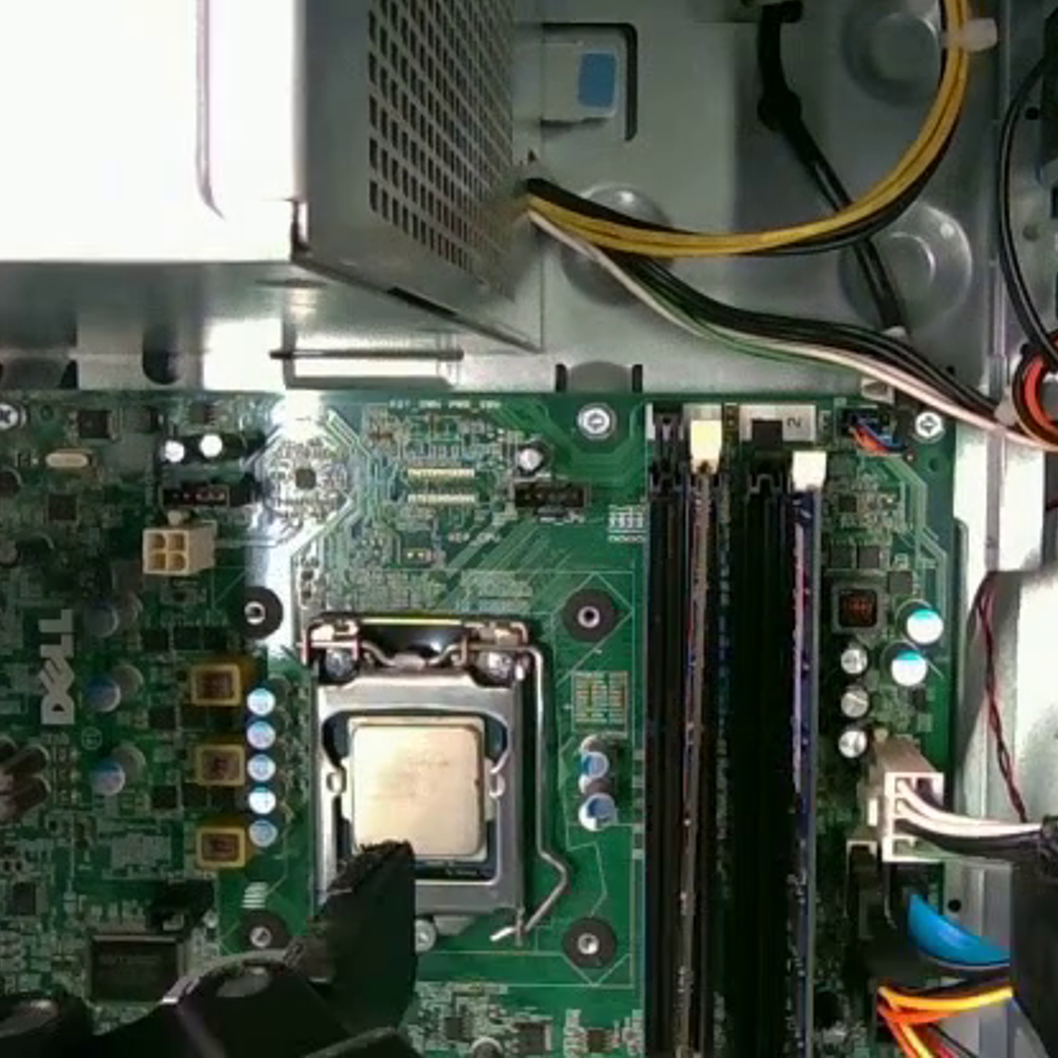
The estimated width of the square silver processor near x=416, y=789 is three centimetres.
